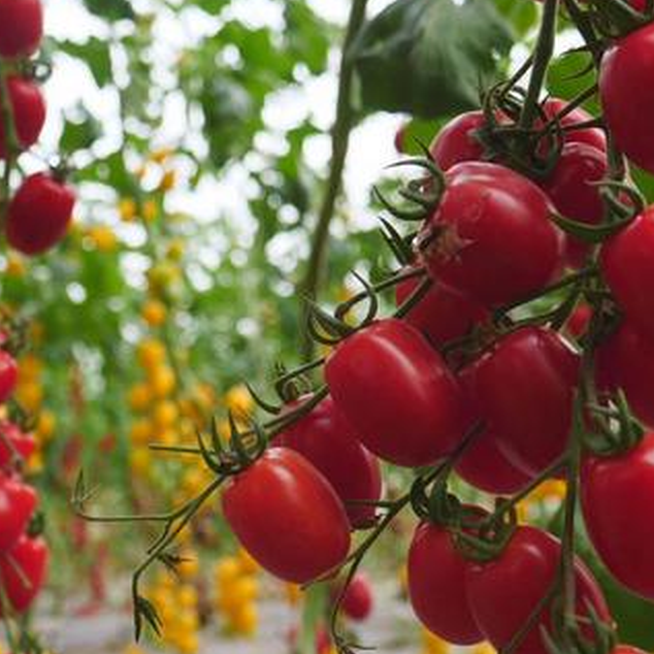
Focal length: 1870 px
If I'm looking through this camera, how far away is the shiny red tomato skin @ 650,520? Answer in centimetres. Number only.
45
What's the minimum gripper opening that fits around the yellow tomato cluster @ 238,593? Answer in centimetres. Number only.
4
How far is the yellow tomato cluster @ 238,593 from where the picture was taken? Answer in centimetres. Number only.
186
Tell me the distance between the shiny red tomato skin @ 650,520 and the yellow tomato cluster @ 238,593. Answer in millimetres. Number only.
1421
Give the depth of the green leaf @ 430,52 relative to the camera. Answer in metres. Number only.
0.75
